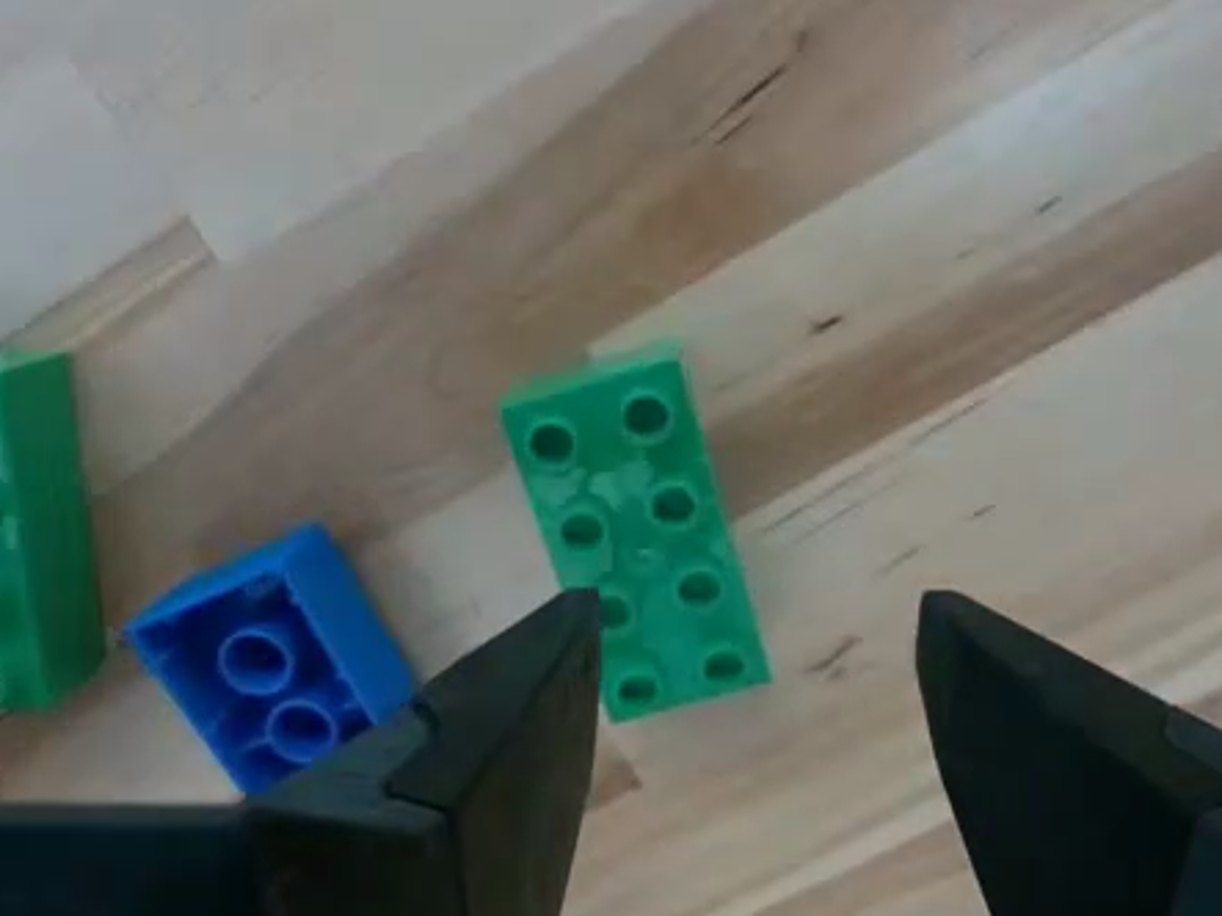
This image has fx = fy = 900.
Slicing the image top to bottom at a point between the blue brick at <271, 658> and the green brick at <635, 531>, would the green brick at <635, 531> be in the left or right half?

right

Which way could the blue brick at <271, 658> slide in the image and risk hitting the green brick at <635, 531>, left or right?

right

